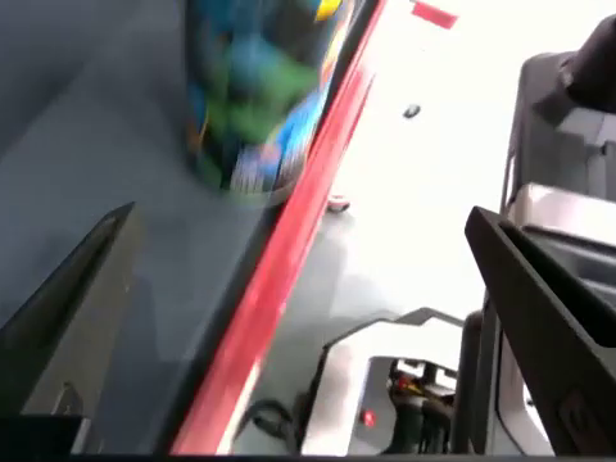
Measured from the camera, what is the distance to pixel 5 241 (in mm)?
190

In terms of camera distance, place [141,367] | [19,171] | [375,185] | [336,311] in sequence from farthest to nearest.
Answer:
[375,185], [336,311], [19,171], [141,367]

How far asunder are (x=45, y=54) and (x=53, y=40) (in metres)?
0.01

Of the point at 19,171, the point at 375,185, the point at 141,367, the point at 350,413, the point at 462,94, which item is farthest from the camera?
the point at 462,94

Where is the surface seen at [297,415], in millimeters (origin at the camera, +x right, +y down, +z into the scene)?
(-29, 458, 1034)

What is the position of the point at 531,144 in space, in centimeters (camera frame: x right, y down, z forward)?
(23.9, -9.3, 47.2)

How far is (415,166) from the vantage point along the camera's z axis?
4.970 feet

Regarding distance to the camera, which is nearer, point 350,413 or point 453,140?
point 350,413

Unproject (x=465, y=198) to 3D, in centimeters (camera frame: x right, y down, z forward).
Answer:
(53.3, -11.0, 148.7)

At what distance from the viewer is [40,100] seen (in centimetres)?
22.9

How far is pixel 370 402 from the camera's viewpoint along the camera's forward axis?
93.3 cm

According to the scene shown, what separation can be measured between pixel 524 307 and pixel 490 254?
0.062 ft

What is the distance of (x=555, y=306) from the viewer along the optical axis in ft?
0.30

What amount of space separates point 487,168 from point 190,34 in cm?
155.6

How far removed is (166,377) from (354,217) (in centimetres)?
121.5

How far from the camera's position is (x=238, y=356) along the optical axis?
0.20m

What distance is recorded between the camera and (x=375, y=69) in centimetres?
32.0

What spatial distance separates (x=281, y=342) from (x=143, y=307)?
3.214ft

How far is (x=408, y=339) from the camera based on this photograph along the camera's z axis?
1.00 metres

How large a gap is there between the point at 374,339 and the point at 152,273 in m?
0.84

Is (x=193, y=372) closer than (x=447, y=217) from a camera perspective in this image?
Yes

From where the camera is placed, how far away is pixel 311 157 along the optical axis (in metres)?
0.24
